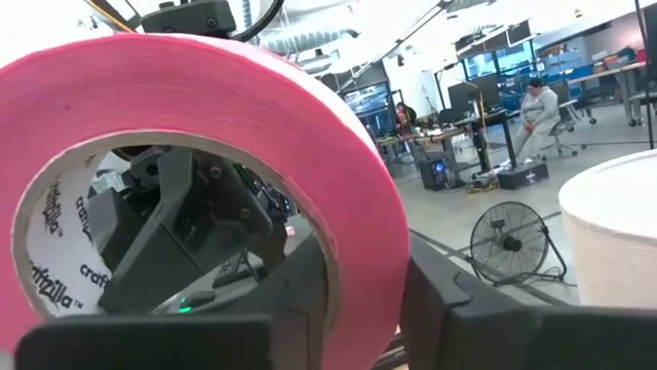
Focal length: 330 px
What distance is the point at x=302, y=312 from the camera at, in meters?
0.060 meters
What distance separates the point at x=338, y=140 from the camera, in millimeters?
72 millimeters
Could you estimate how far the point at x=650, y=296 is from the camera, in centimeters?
15.9 centimeters
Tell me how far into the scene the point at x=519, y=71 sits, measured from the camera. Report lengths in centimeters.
518.1 centimeters
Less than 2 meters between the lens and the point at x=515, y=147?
no
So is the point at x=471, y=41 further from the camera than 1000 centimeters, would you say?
no
